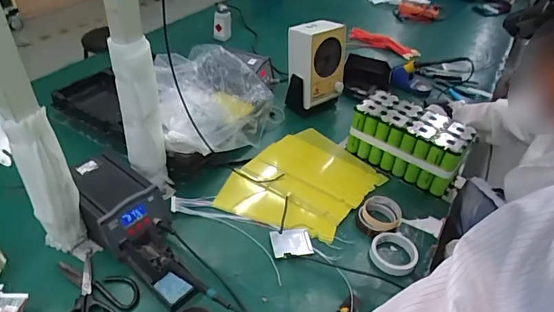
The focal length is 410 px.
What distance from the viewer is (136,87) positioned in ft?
2.436

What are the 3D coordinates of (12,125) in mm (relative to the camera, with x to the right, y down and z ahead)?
(-387, -45, 593)

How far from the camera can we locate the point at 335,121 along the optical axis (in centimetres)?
121.9

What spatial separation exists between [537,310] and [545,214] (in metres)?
0.074

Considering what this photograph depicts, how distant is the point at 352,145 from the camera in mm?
1067

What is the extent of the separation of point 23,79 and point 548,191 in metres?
0.650

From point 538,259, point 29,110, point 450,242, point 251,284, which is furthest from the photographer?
point 450,242

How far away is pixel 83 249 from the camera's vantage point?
79.2 cm

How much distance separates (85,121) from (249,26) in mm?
974

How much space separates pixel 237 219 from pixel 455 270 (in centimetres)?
55.3

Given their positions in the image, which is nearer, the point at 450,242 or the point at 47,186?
the point at 47,186

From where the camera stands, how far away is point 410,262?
80.3 cm

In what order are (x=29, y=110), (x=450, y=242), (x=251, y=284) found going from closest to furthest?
(x=29, y=110) → (x=251, y=284) → (x=450, y=242)

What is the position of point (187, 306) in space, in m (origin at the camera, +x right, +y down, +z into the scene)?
(-0.155, 0.260, 0.702)

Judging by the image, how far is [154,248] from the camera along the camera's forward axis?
29.60 inches

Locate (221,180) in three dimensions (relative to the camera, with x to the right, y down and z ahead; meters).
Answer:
(-0.130, 0.057, 0.948)

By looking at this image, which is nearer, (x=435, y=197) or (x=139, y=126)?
(x=139, y=126)

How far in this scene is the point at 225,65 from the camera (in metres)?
0.944

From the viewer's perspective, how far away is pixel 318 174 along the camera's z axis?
1016 millimetres

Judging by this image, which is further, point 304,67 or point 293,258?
point 304,67

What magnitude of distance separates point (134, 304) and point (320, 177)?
1.666ft

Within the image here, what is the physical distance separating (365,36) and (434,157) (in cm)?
84.7

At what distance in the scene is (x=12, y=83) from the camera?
570 mm
